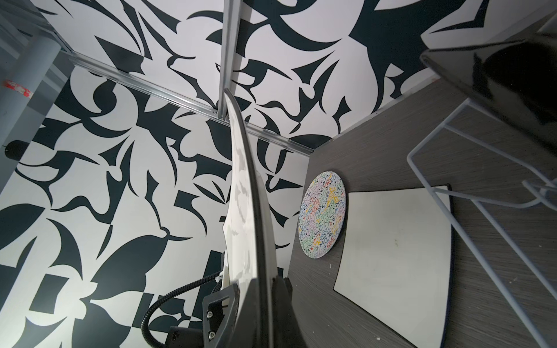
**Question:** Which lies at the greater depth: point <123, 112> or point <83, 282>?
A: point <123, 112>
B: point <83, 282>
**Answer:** A: point <123, 112>

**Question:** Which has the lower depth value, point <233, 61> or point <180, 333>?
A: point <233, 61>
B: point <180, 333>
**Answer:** B: point <180, 333>

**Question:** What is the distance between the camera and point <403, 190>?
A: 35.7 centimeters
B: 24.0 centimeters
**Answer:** A: 35.7 centimeters

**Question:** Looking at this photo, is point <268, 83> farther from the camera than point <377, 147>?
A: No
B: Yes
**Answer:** B: Yes

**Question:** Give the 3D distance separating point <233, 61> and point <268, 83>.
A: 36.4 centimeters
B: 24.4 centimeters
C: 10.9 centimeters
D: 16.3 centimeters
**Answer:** C: 10.9 centimeters

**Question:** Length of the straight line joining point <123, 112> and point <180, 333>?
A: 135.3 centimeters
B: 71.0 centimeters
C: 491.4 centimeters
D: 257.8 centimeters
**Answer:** B: 71.0 centimeters

